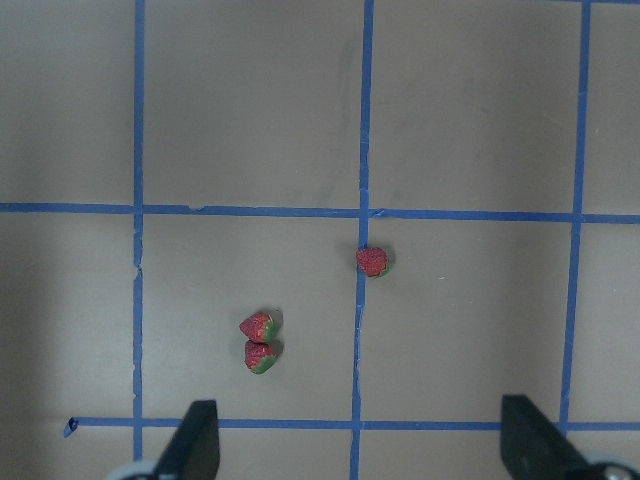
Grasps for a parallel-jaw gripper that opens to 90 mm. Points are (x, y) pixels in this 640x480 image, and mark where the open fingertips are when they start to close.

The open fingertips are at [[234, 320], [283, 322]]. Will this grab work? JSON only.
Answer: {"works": true}

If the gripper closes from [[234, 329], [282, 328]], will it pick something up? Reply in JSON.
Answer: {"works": true}

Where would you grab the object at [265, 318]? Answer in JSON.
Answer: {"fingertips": [[227, 310], [291, 336]]}

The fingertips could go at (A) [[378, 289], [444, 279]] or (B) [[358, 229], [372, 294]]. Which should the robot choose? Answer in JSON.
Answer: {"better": "B", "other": "misses"}

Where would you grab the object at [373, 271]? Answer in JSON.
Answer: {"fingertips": [[357, 278], [386, 241]]}

